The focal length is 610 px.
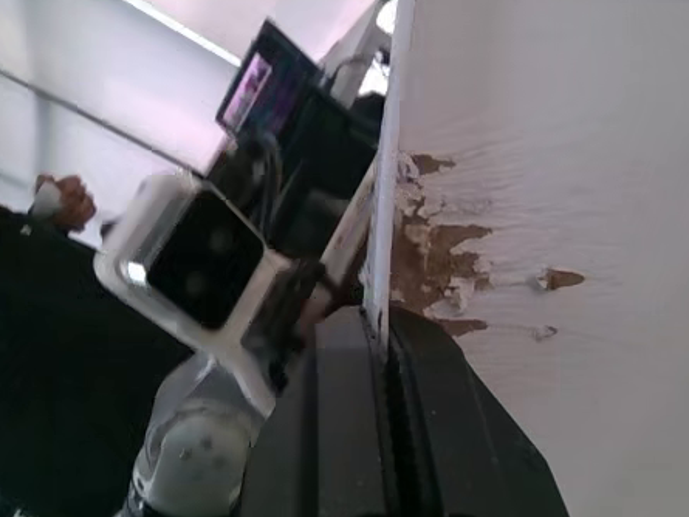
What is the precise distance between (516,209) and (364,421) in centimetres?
7.7

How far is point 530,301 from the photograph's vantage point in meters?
0.13

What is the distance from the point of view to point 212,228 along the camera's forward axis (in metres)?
0.21

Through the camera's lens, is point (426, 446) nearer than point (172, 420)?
Yes

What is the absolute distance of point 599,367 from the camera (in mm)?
132

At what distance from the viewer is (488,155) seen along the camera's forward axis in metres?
0.13

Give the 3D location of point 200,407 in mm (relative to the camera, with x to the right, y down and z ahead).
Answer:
(-66, 68, 274)

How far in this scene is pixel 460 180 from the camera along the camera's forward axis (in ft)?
0.42

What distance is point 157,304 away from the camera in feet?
0.66

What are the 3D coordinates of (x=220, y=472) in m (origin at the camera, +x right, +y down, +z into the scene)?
(-0.058, 0.101, 0.281)

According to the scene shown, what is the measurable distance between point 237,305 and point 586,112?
0.436 ft

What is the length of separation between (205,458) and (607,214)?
0.21 meters

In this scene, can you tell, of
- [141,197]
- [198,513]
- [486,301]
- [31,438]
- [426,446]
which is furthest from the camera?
[31,438]

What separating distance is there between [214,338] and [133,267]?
0.136 ft

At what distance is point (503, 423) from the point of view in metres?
0.07

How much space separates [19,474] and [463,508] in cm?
97.8

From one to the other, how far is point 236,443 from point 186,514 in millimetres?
47

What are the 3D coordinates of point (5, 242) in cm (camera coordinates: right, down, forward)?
(-52.5, -2.5, 91.8)

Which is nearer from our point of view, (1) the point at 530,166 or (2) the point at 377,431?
(2) the point at 377,431

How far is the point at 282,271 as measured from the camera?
22.3 centimetres

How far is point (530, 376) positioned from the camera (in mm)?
129

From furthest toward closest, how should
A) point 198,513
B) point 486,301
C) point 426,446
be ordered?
point 198,513, point 486,301, point 426,446

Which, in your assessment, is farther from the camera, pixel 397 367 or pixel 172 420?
pixel 172 420
